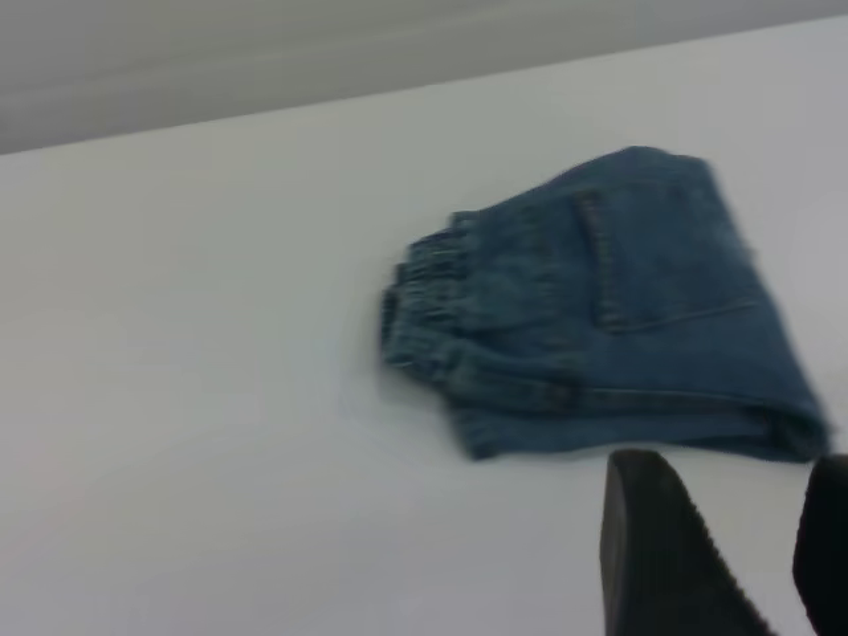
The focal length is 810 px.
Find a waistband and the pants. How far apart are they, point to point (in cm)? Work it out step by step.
Waistband: at (424, 300), depth ≈ 56.1 cm
Pants: at (623, 319), depth ≈ 55.8 cm
Offset in the image plane ≈ 13.7 cm
Depth offset = 56.1 - 55.8 = 0.3 cm
Total distance = √(offset in the image plane² + depth offset²) = √(13.7² + 0.3²) = 13.7 cm
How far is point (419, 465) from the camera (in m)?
0.53
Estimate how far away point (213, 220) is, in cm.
65.4
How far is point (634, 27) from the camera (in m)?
0.87
